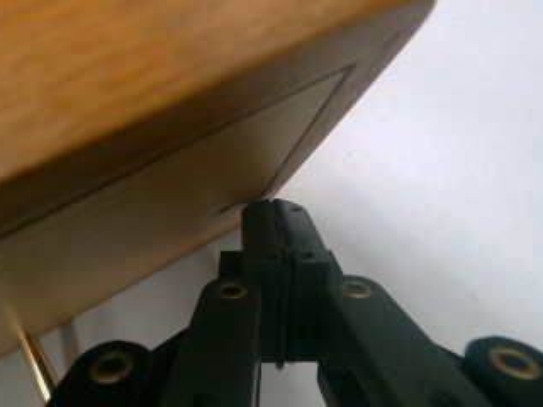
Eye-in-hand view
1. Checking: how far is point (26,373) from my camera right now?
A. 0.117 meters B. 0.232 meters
A.
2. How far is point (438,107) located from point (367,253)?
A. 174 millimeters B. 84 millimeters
B.
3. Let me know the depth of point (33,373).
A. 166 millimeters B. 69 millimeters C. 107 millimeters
C.
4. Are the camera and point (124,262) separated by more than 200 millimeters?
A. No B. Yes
A.
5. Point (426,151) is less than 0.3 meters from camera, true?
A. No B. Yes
B.
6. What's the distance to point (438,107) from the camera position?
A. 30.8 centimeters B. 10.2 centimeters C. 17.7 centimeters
C.
